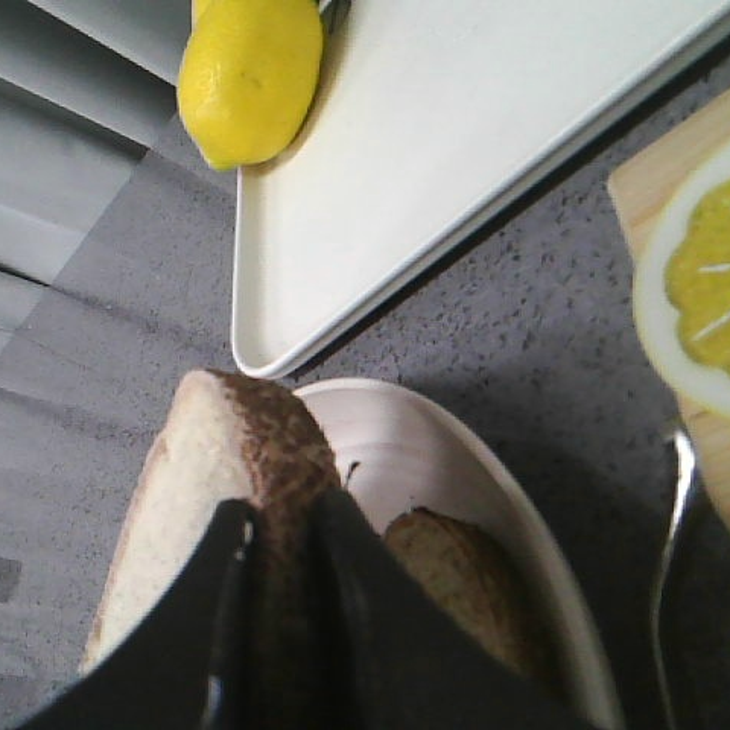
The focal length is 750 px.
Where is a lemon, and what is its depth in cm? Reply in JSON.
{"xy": [250, 61], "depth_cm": 32.5}
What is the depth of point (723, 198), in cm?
14.5
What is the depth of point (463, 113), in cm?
25.7
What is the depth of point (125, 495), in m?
0.40
